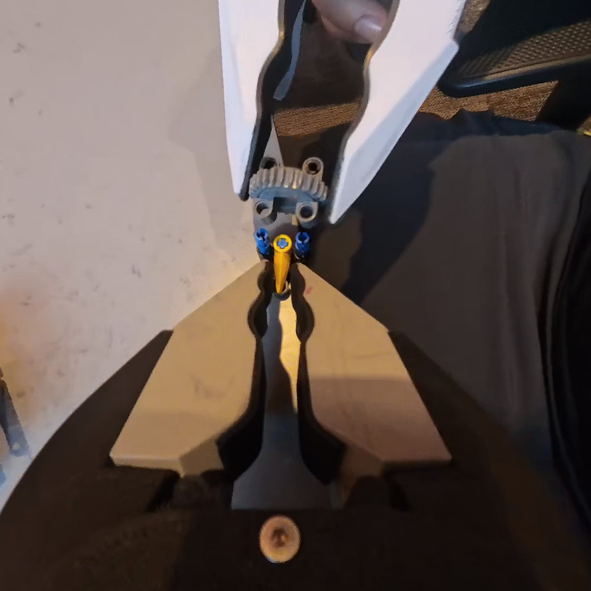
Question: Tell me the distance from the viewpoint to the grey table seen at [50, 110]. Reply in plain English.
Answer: The scene depth at the grey table seen at [50, 110] is 17.9 centimetres.

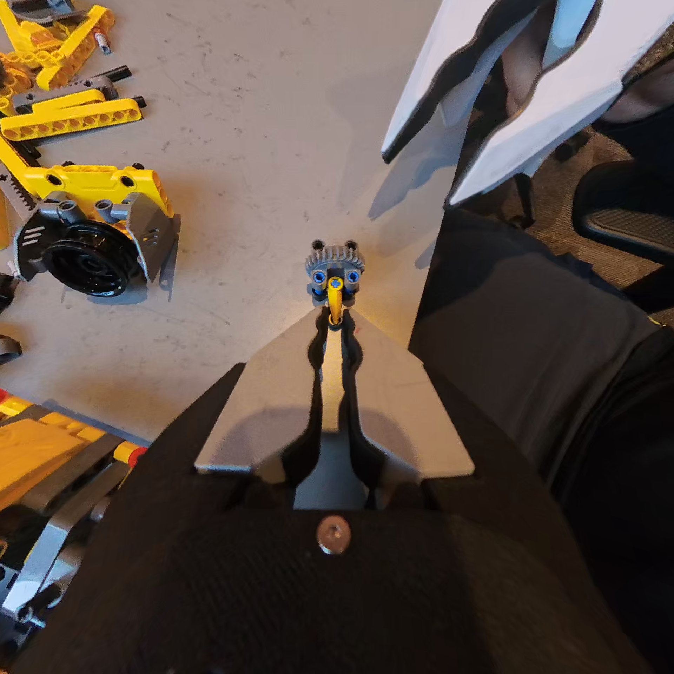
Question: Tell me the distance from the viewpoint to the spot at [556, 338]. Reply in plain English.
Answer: The scene depth at the spot at [556, 338] is 24.4 centimetres.

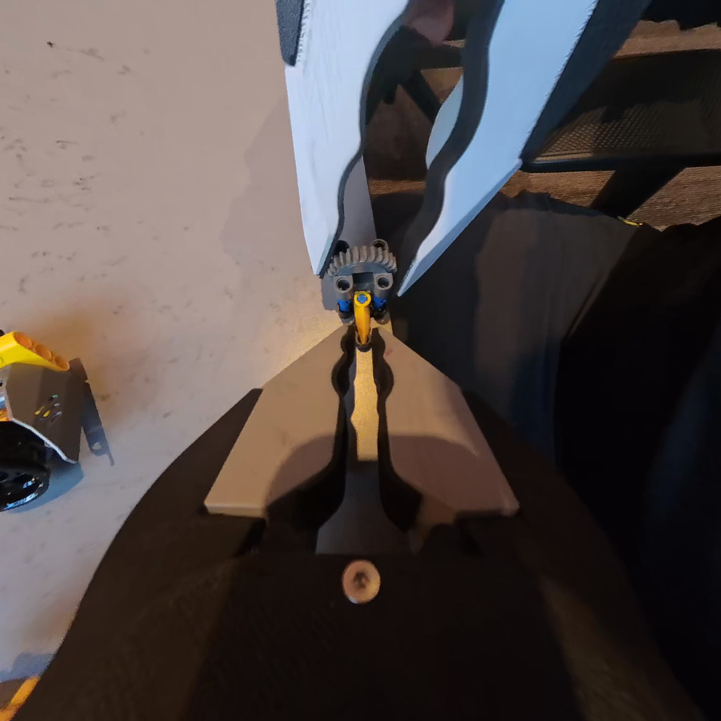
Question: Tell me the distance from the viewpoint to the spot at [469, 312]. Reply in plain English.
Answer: The scene depth at the spot at [469, 312] is 24.8 centimetres.

